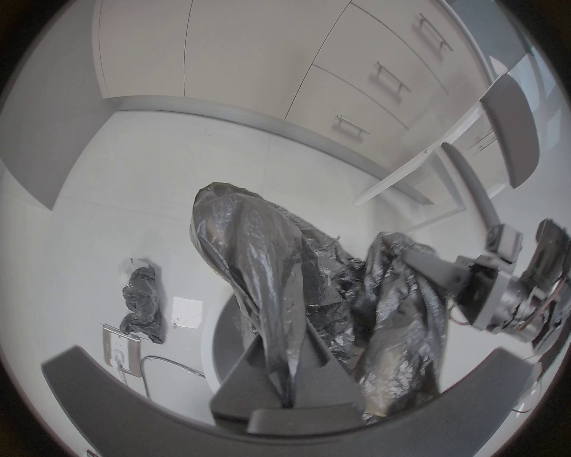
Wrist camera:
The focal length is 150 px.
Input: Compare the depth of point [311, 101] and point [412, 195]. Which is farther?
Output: Point [412, 195]
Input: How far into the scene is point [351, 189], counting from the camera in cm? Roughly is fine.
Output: 67 centimeters
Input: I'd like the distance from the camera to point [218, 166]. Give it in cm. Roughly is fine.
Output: 46 centimeters
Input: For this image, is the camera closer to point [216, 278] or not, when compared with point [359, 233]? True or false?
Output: True
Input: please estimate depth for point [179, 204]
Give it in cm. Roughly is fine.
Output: 38 centimeters
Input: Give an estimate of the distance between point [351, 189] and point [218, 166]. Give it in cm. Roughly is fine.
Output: 57 centimeters
